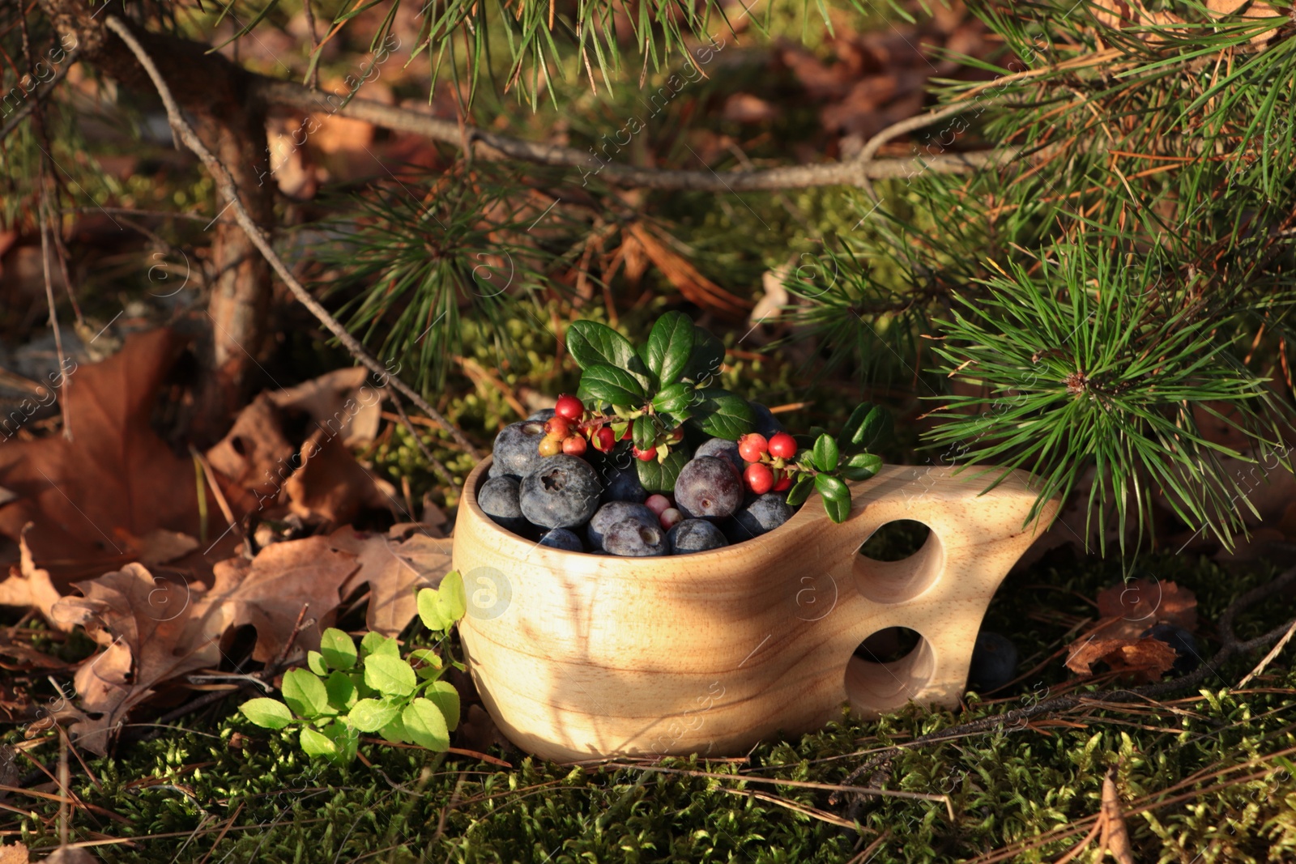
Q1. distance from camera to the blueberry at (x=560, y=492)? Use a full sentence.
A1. The camera is separated from the blueberry at (x=560, y=492) by 0.315 m.

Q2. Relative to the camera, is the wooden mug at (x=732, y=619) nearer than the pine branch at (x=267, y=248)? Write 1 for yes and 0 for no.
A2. 1

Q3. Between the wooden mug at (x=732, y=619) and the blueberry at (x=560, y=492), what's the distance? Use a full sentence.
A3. The straight-line distance between the wooden mug at (x=732, y=619) and the blueberry at (x=560, y=492) is 0.049 m.

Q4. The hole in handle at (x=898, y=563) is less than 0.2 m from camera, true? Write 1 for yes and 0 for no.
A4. 0

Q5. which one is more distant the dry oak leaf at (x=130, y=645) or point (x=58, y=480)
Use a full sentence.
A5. For the dry oak leaf at (x=130, y=645) versus point (x=58, y=480), the deeper object is point (x=58, y=480).

